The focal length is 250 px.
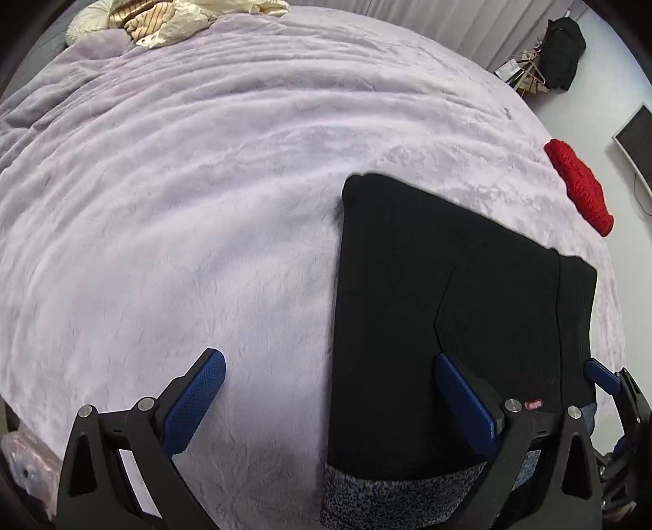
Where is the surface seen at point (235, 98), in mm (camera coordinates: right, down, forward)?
(-110, -213, 232)

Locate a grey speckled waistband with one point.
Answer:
(391, 493)

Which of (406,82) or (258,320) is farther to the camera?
(406,82)

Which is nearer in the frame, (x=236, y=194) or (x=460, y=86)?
(x=236, y=194)

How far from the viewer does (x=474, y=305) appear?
0.12m

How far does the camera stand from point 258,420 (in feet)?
0.38

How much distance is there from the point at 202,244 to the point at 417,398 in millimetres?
156

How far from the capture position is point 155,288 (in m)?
0.13

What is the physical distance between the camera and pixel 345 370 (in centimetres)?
11.1

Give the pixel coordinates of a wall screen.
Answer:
[636,135]

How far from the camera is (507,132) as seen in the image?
366mm

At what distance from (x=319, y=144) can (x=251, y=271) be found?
0.15 m

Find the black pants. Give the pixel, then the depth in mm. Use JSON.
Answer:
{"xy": [440, 294], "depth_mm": 121}

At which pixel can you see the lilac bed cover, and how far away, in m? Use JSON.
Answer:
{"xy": [183, 204], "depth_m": 0.164}

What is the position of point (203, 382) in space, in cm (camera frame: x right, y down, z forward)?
(-5.3, 4.6, 9.2)

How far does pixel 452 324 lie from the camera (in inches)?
4.53

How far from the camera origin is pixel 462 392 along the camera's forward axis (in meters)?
0.08

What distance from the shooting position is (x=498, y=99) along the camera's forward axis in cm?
49.8

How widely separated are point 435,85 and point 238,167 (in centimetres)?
43.8

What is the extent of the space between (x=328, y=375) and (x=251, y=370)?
0.04m

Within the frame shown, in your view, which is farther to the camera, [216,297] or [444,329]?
[216,297]
